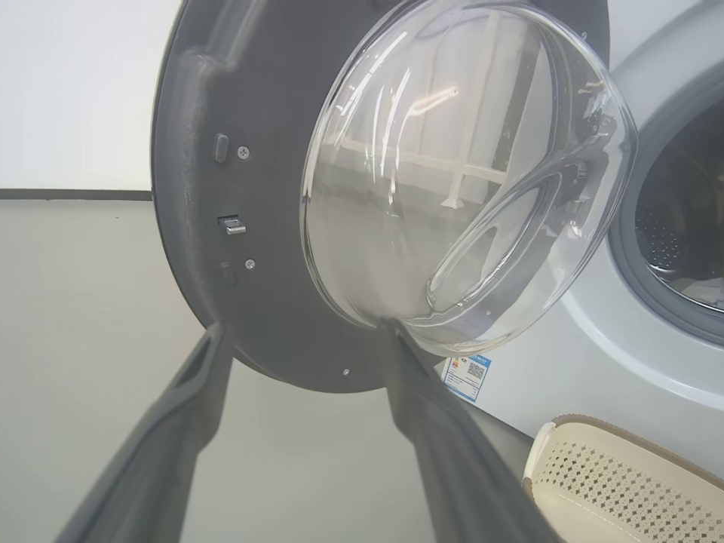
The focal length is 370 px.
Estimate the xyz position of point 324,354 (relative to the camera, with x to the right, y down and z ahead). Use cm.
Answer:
(-3.3, 7.6, 33.0)

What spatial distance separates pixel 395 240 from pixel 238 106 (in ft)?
0.477

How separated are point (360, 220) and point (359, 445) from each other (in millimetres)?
489

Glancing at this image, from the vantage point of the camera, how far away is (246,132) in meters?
0.212

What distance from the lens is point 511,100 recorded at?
28.6cm

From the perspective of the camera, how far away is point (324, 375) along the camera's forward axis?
13.54 inches

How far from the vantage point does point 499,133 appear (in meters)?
0.292

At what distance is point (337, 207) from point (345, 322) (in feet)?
0.357

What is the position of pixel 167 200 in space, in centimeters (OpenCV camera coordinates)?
(-11.9, -4.4, 21.6)

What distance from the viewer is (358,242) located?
0.919ft

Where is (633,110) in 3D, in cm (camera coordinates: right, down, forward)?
(31.4, -18.7, 46.0)

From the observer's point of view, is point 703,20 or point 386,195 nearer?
point 386,195

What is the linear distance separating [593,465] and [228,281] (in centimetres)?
63.0

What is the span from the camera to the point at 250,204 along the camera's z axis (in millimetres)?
230

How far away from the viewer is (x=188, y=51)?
0.631ft

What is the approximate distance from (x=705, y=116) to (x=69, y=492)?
2.950 ft

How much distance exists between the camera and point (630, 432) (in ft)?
1.795

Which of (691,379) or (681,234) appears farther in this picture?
(681,234)

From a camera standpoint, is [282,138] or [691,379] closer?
[282,138]

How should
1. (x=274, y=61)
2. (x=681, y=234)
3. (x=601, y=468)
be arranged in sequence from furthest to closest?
(x=681, y=234), (x=601, y=468), (x=274, y=61)

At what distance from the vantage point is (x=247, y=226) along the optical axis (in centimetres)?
23.6

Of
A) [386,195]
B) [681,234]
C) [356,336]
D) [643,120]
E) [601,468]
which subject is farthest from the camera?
[681,234]

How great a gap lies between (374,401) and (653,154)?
0.564 meters
